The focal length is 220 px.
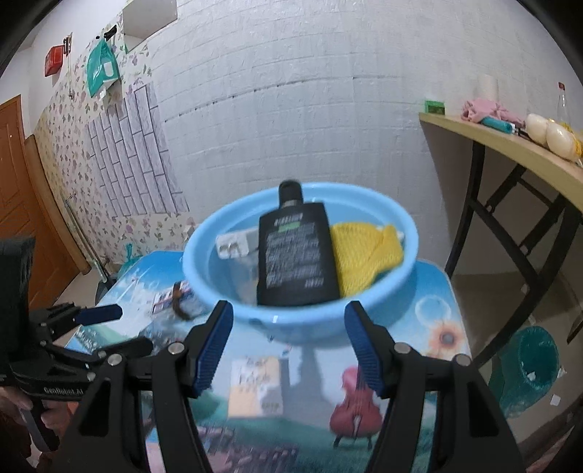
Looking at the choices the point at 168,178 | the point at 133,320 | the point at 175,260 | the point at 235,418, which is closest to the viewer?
the point at 235,418

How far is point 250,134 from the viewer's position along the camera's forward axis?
2.164 feet

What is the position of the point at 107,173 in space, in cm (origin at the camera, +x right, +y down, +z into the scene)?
(-96.8, -38.6, 85.6)

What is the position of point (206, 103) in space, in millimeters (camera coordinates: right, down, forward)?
(-280, -482, 608)

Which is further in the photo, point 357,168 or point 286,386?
point 357,168

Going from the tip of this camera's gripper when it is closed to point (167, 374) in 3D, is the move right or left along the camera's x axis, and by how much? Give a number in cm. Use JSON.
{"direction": "left", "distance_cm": 4.1}

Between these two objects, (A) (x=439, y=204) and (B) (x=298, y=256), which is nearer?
(B) (x=298, y=256)

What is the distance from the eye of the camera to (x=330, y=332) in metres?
0.20

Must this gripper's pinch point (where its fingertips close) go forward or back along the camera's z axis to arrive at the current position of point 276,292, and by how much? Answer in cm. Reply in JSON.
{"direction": "forward", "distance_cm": 3.5}

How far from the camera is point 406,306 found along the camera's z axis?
0.777 ft

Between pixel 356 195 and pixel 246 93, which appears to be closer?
pixel 356 195

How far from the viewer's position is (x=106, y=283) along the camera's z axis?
1.12 metres

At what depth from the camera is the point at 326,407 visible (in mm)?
159

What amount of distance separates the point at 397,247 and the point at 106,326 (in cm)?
42.2

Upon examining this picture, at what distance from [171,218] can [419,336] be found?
40.90 inches

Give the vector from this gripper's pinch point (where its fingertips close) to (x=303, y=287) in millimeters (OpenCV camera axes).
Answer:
(9, -7, 28)

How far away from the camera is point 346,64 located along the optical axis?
1.532ft

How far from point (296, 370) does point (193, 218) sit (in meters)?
0.87

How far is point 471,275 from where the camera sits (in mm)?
787

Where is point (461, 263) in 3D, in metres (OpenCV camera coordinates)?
(0.755, 0.079, 0.764)

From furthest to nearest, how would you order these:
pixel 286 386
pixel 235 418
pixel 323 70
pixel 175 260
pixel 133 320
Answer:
pixel 323 70, pixel 175 260, pixel 133 320, pixel 286 386, pixel 235 418

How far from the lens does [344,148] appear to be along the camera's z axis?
24.76 inches

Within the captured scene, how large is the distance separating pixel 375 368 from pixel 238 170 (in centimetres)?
77.1

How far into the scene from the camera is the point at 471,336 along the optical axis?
0.61 metres

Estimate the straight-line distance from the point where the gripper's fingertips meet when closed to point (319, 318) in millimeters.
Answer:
23

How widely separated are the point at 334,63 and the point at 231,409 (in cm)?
75.7

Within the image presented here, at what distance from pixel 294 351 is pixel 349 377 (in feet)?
0.21
